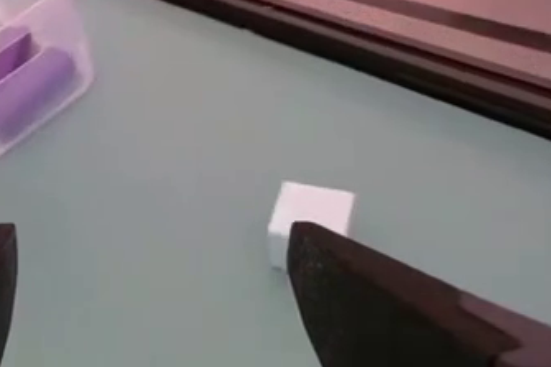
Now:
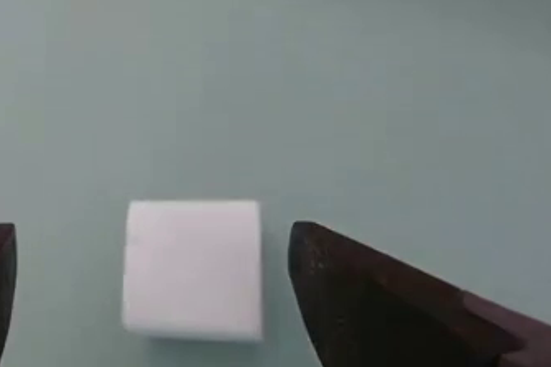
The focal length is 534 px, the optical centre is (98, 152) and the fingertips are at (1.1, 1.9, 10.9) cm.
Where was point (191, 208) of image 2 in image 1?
[317, 189]
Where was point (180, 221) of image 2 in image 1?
[309, 195]
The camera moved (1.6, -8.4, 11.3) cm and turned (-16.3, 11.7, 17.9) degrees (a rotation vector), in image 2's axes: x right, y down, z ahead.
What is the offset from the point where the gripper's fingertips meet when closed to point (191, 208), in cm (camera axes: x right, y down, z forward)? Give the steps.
Same point in image 1: (317, 189)
Lens distortion: small
Without the rotation = (317, 189) rotated by (16.3, -11.7, -17.9) degrees = (182, -12)
Shift in y = -12 - 208 = -220 px
Pixels from centre = -12 - 152 = -164 px
Depth = (focal length · move down - pixels from centre · move ahead) / shift = (534 · (-8.4) - (-164) · 11.3) / (-220) = (-4485.6 - (-1853.2)) / (-220) = -2632.4 / (-220) = 12.0 cm
Right of the camera = (x - centre x) · depth / focal length = (191 - 98) · 12.0 / 534 = 2.1 cm
Down from the camera = (y - centre y) · depth / focal length = (208 - 152) · 12.0 / 534 = 1.3 cm
From the fingertips = (right, down, depth) - fingertips = (2.1, 1.3, 12.0) - (1.1, 1.9, 10.9) = (1.0, -0.6, 1.1) cm
Between the fingers? maybe
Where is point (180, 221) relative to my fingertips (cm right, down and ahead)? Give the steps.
Same point in image 1: (309, 195)
Lens distortion: small
Without the rotation = (309, 195) rotated by (16.3, -11.7, -17.9) degrees = (176, -4)
Shift in y = -4 - 221 = -225 px
Pixels from centre = -4 - 152 = -156 px
Depth = (focal length · move down - pixels from centre · move ahead) / shift = (534 · (-8.4) - (-156) · 11.3) / (-225) = (-4485.6 - (-1762.8)) / (-225) = -2722.8 / (-225) = 12.1 cm
Right of the camera = (x - centre x) · depth / focal length = (180 - 98) · 12.1 / 534 = 1.9 cm
Down from the camera = (y - centre y) · depth / focal length = (221 - 152) · 12.1 / 534 = 1.6 cm
From the fingertips = (right, down, depth) - fingertips = (1.9, 1.6, 12.1) - (1.1, 1.9, 10.9) = (0.8, -0.3, 1.2) cm
Between the fingers? maybe
